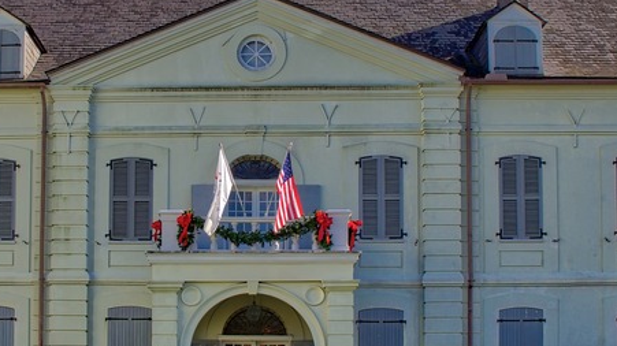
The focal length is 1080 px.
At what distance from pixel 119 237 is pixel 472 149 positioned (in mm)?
8083

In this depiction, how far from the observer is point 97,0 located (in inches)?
1099

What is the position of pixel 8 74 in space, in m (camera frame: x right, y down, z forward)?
(-6.86, -2.27, 24.52)

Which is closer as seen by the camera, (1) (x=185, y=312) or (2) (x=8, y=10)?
(1) (x=185, y=312)

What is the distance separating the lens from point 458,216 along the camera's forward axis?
78.7ft

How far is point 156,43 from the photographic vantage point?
78.6 feet

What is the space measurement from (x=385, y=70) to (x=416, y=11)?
391 centimetres

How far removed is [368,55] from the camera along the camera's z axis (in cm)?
2421

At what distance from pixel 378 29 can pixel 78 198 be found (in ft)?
27.9

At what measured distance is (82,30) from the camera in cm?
2670

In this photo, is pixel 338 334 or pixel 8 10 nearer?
pixel 338 334

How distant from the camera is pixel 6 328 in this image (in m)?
23.7

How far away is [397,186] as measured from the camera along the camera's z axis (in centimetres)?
2417

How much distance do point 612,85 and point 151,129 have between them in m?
10.3

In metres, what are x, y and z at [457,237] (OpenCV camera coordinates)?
(3.25, 1.41, 23.92)

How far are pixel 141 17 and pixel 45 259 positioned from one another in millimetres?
6997

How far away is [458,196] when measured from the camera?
24026 mm

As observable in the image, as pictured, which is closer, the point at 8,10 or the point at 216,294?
the point at 216,294

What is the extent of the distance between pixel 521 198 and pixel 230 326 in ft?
23.4

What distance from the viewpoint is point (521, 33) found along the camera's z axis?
983 inches

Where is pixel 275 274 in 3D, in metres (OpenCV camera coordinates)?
(-0.68, 2.09, 22.37)
